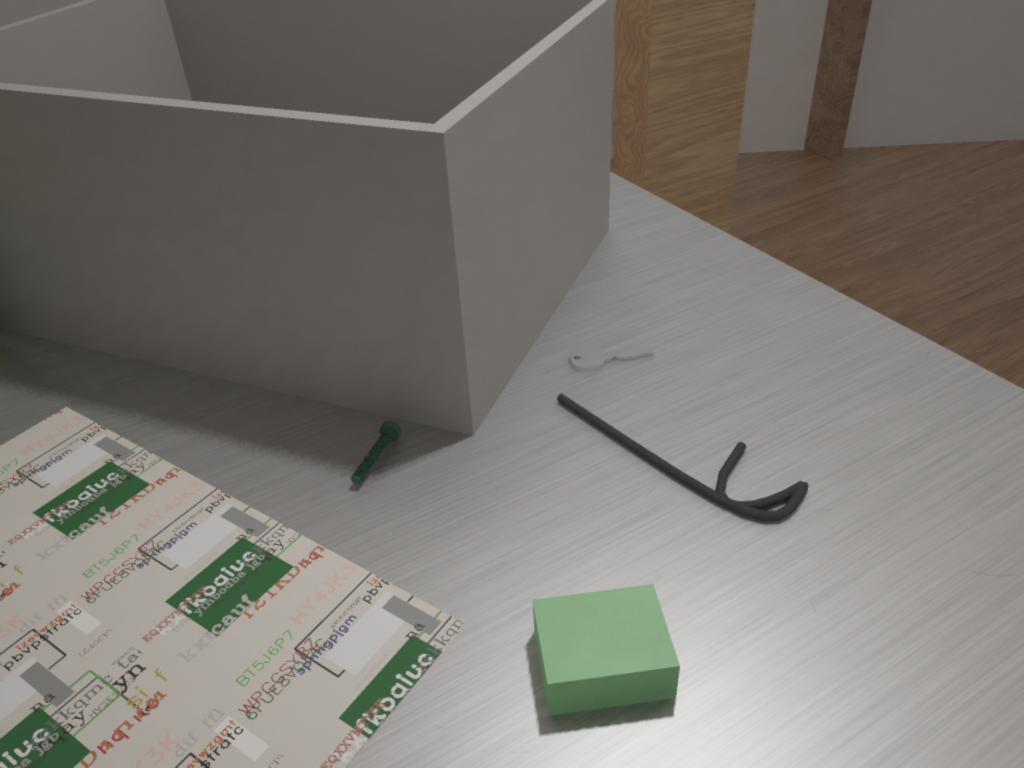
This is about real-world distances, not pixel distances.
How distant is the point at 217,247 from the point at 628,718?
1.031ft

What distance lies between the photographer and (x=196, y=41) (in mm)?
681

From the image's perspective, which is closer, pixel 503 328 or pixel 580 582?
pixel 580 582

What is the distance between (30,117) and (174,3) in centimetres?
27.6

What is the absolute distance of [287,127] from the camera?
386 mm

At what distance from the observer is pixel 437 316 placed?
16.46 inches

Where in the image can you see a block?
[604,649]

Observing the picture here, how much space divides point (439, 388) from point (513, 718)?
7.18 inches

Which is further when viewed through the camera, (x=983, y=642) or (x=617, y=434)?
(x=617, y=434)

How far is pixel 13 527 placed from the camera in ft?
1.373

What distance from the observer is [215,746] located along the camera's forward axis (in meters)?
0.318

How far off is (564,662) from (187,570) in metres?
0.188

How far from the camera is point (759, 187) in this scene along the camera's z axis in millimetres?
2747

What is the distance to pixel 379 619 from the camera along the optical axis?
0.362 meters

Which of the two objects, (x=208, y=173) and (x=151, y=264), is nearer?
(x=208, y=173)

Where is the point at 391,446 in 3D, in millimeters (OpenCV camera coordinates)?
(-66, 34, 455)

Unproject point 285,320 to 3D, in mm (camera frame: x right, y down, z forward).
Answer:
(-126, -35, 462)

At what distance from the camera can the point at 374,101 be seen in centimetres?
65.1
